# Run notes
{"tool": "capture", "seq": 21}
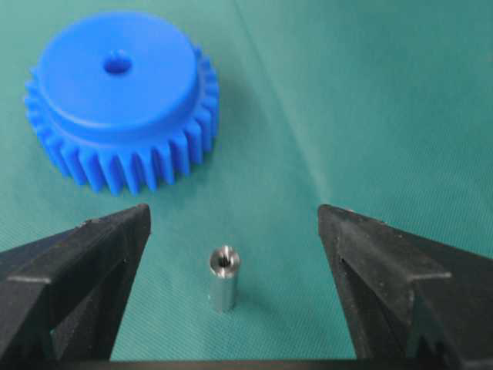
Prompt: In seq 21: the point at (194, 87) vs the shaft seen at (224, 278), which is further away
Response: point at (194, 87)

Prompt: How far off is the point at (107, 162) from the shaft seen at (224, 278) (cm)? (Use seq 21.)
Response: 8.0

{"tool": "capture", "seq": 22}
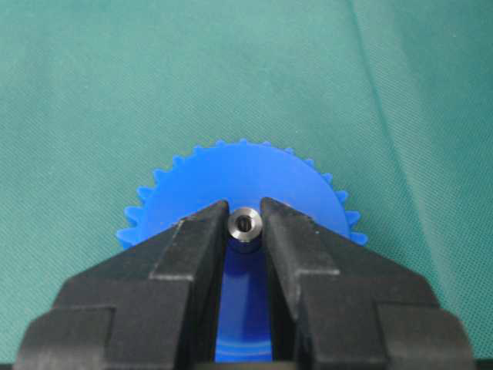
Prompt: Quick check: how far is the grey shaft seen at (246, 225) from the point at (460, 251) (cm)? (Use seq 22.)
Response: 9.6

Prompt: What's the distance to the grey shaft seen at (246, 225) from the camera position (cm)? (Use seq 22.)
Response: 16.4

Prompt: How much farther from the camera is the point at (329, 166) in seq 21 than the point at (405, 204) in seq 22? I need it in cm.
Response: 3.6

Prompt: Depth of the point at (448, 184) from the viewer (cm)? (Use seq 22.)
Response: 21.5

